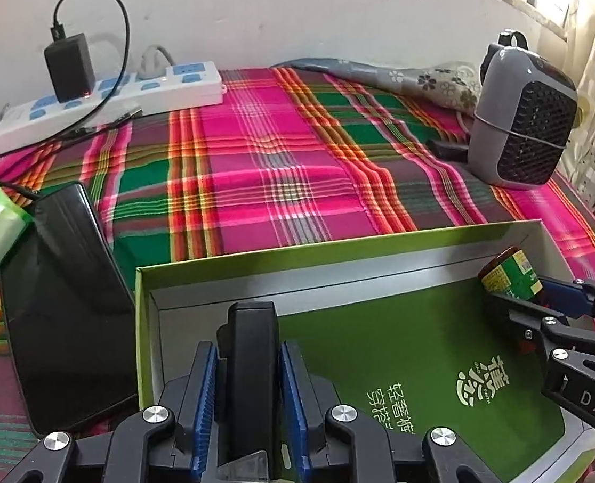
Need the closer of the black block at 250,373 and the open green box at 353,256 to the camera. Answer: the black block
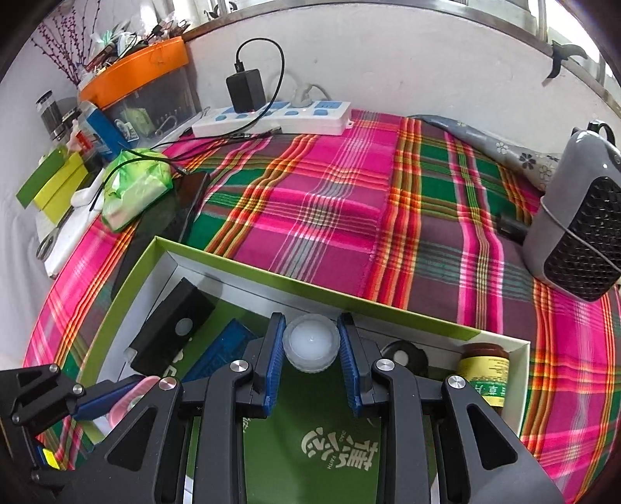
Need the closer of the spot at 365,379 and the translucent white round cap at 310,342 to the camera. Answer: the spot at 365,379
